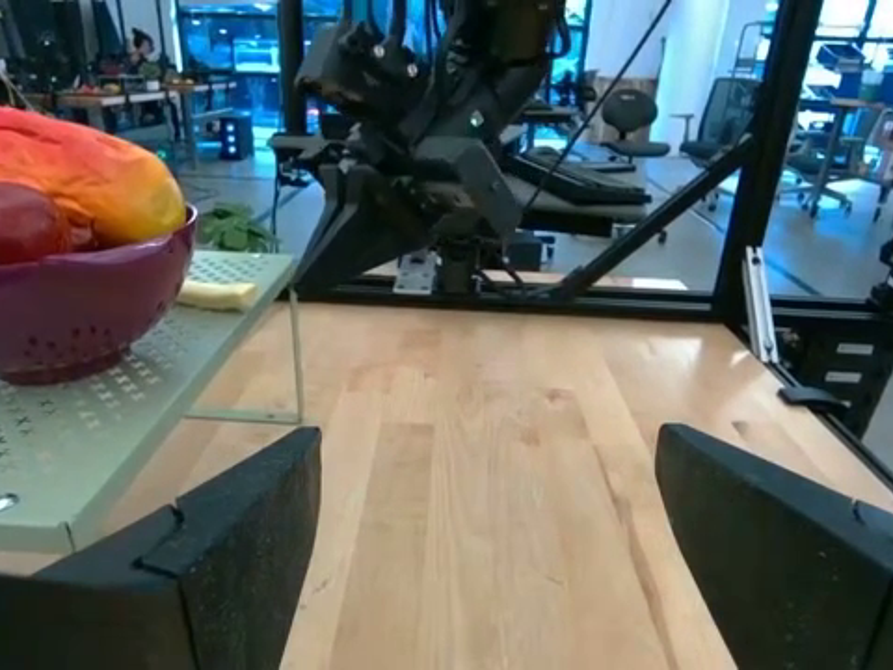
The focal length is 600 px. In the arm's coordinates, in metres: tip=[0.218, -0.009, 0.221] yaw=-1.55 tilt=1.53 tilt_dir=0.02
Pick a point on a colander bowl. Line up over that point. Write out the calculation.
Colander bowl: at (36, 319)
Spot straight below the gripper: below the image
Gap right in the image ≈ -0.163 m
Gap up in the image ≈ 0.123 m
Image right, in the arm's axes = (cos(yaw), sin(yaw)) = (cos(-1.55), sin(-1.55)) = (0.021, -1.000)
Image up, in the arm's axes = (-sin(yaw), cos(yaw)) = (1.000, 0.021)
Move = gap right × image right + gap up × image up = -0.163 × (0.021, -1.000) + 0.123 × (1.000, 0.021) = (0.120, 0.166) m
Target = tip + move = (0.218, -0.009) + (0.120, 0.166) = (0.338, 0.157) m
Distance to move = √(0.120² + 0.166²) = 0.205 m
Lined up already (within 0.02 m)? 0.205 ≥ 0.02, so no
